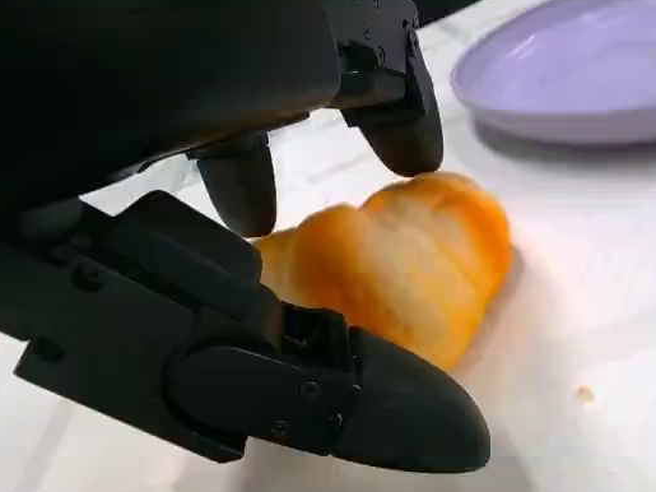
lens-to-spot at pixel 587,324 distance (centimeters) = 14
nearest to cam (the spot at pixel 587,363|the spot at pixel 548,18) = spot at pixel 587,363
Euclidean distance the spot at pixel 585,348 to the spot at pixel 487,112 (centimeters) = 12
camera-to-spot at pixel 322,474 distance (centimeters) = 14
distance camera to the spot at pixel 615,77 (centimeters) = 24
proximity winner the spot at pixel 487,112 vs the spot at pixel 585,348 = spot at pixel 585,348
